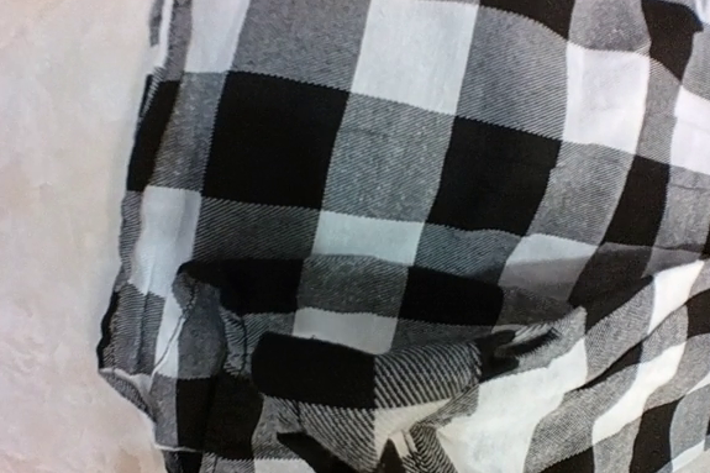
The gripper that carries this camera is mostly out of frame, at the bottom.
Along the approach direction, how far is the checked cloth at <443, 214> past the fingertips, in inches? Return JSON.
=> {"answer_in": 2.9}
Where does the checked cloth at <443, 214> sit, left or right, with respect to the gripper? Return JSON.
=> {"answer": "right"}
